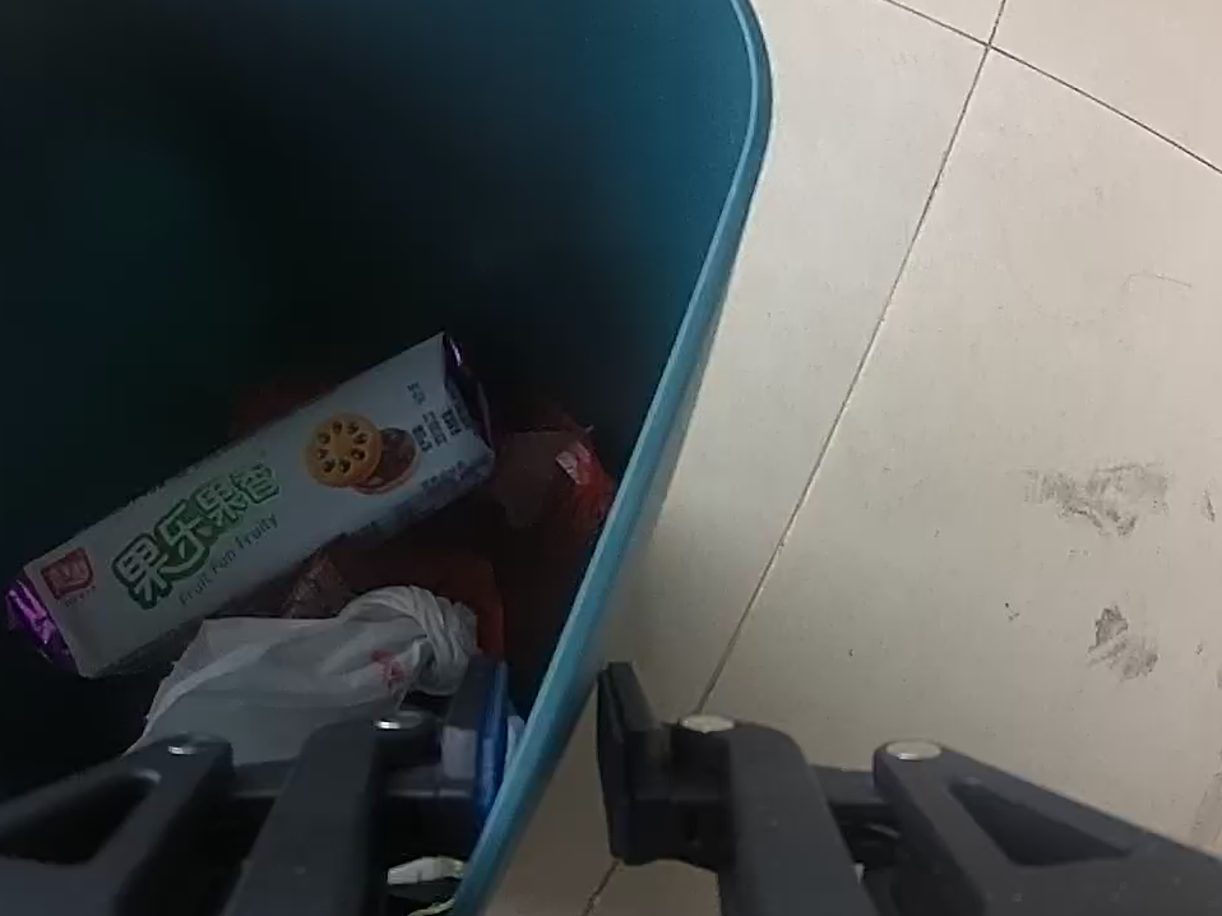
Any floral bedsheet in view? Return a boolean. False
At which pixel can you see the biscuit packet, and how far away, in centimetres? (271, 502), 30.6 centimetres
